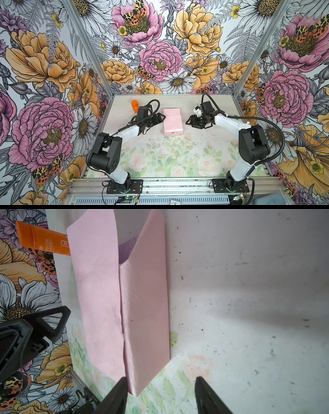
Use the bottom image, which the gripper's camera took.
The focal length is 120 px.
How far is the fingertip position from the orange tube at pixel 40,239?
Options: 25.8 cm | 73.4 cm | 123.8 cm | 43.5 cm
43.5 cm
